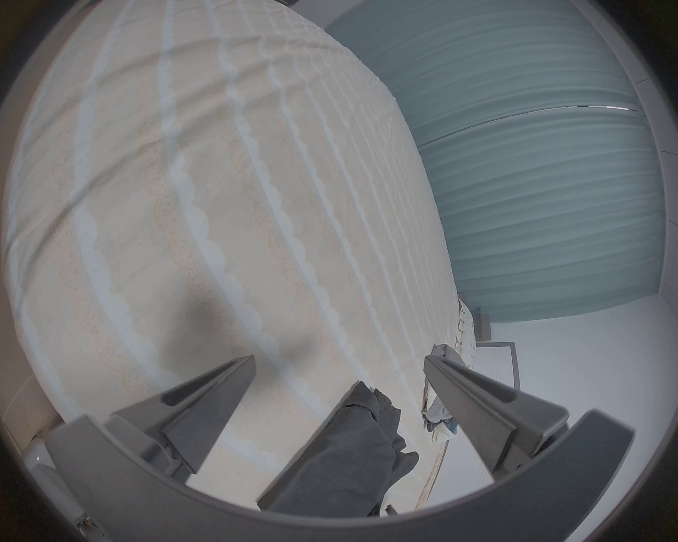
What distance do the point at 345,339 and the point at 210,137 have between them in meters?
0.26

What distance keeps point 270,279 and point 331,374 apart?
13.0 cm

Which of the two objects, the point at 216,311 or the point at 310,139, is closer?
the point at 216,311

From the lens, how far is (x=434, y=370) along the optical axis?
76 millimetres

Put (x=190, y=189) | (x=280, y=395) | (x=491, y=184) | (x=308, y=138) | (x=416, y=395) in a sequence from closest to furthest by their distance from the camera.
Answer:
(x=190, y=189)
(x=280, y=395)
(x=308, y=138)
(x=416, y=395)
(x=491, y=184)

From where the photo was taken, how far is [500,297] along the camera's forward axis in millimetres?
1324

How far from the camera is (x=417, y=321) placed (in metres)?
0.44

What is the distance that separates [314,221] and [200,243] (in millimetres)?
124

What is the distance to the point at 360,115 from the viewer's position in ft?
1.19

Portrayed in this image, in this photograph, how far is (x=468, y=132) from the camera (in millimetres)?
950

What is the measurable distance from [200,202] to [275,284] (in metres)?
0.09

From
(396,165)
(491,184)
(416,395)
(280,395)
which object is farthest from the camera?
(491,184)

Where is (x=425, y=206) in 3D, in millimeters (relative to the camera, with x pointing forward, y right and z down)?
(736, 385, -286)

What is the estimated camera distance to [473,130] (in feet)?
3.03

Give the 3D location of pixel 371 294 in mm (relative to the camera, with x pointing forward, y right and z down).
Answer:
(282, 52, 35)

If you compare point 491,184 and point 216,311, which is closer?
point 216,311

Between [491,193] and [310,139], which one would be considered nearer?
[310,139]

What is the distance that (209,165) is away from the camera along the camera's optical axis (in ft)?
0.40

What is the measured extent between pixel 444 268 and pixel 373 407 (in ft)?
2.84

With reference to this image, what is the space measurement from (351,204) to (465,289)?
1704 millimetres

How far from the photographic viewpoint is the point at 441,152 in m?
1.13

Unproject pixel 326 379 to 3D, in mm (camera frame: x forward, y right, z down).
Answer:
(190, -13, 122)

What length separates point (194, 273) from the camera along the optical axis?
110 mm
